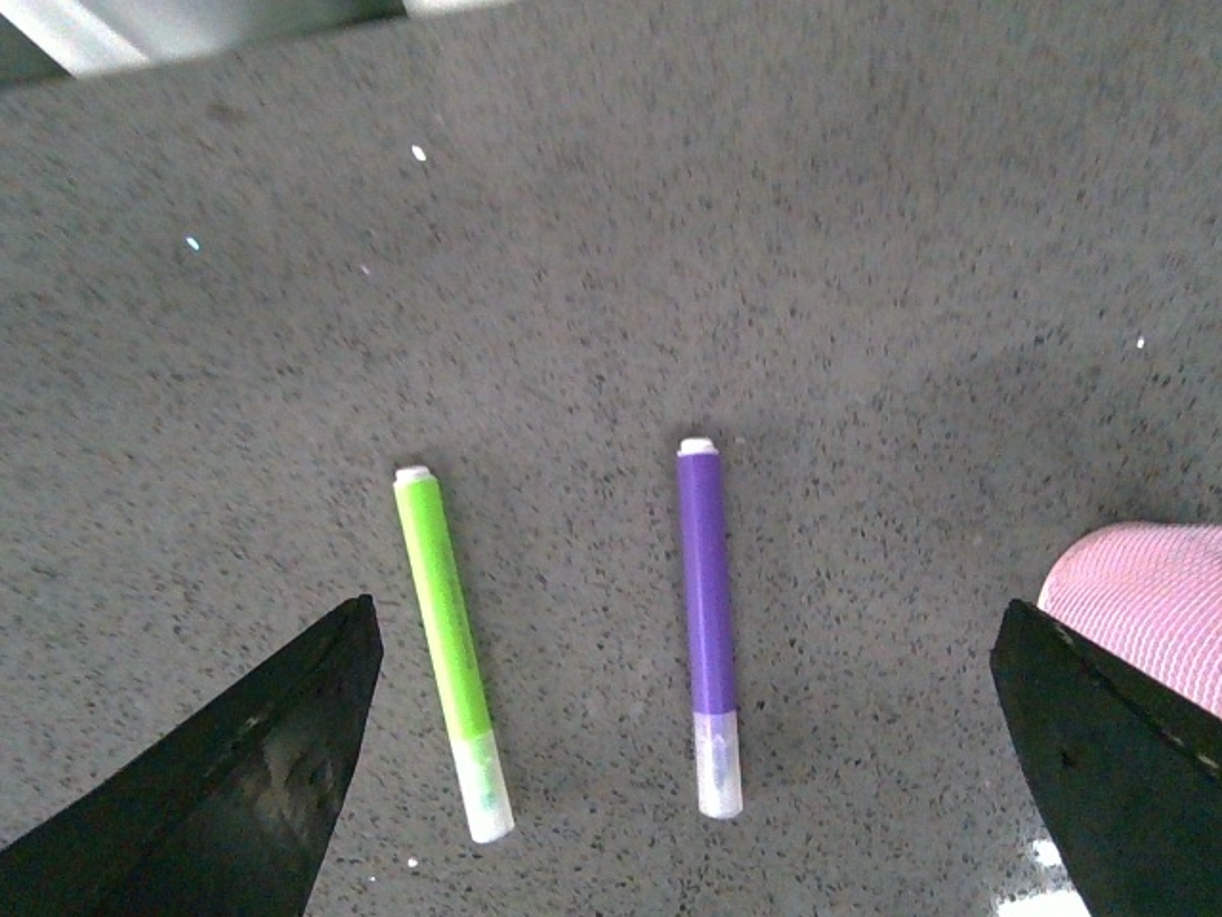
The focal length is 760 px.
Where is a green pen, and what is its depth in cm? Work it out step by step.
Location: (417, 491)
Edge pixels: (412, 469), (494, 840)
Size in pixels = sqrt((494 - 412)^2 + (840 - 469)^2) = 380 px
Real size ≈ 13.3 cm
Distance from the camera = focal length * real size / size in pixels = 760 * 13.3 / 380 = 26.6 cm
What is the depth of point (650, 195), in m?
0.298
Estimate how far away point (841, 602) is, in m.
0.280
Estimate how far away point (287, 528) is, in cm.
28.3
